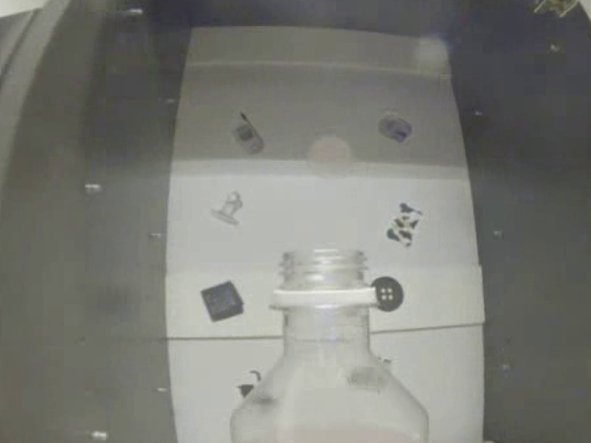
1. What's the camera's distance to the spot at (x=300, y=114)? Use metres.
0.530 metres
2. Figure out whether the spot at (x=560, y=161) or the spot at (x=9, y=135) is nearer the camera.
the spot at (x=9, y=135)
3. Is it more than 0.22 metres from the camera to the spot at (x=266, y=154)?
yes
